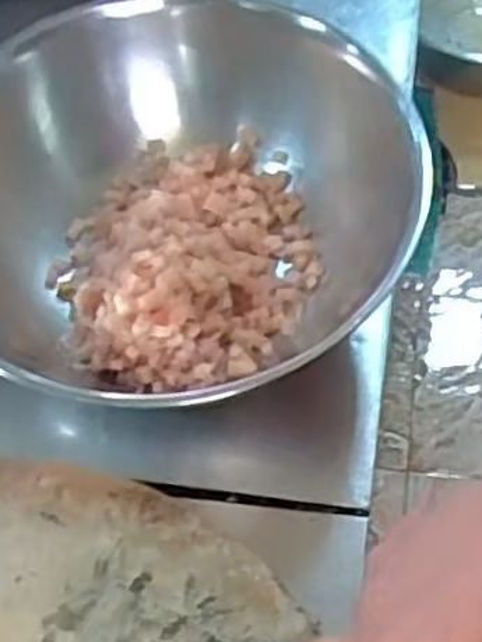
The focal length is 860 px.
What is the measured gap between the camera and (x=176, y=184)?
2.279 ft

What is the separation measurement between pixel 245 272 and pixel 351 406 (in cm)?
12.8

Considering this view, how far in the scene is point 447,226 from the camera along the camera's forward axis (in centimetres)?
163.4

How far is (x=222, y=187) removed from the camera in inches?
27.86

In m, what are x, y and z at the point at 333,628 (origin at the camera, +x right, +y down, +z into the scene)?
(0.062, 0.208, 0.560)

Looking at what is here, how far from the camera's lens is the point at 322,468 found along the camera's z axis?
616 mm

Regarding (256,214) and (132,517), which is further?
(256,214)

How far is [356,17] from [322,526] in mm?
497

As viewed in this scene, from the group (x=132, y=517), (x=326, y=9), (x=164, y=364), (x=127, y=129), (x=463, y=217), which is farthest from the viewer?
(x=463, y=217)

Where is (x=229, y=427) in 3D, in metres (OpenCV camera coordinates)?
(-0.008, 0.080, 0.638)

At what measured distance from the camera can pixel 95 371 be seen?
634 mm

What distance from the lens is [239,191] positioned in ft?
2.319

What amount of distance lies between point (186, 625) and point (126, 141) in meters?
0.375

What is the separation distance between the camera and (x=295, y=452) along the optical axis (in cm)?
62.8

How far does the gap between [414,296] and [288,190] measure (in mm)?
887

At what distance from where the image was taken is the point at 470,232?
1628 mm

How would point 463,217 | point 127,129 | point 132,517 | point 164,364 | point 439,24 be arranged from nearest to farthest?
1. point 132,517
2. point 164,364
3. point 127,129
4. point 463,217
5. point 439,24

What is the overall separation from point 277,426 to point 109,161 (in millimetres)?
239

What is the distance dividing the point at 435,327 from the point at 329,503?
0.991 m

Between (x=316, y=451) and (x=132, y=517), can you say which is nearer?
(x=132, y=517)

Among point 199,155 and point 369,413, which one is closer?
point 369,413

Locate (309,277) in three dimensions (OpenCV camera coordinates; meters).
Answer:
(0.053, -0.033, 0.665)

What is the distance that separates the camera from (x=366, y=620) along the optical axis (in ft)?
1.205
